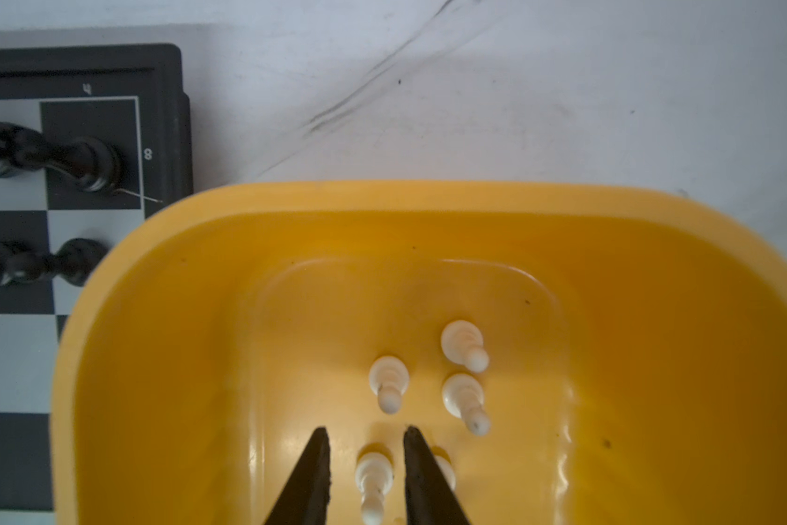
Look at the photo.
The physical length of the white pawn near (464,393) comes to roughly 2 centimeters.
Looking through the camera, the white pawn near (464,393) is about 12 centimeters away.
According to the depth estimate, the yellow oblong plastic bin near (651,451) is 10 centimeters from the camera.
